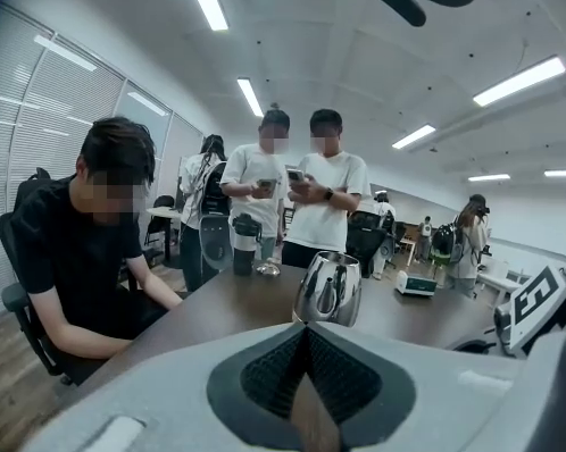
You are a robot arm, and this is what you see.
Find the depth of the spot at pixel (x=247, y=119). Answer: about 166.6 inches
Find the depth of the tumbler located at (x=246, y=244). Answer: about 22.8 inches
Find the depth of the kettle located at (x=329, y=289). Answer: about 10.8 inches
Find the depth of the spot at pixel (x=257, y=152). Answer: about 43.1 inches
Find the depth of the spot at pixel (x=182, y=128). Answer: about 114.8 inches
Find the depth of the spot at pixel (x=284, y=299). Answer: about 19.2 inches
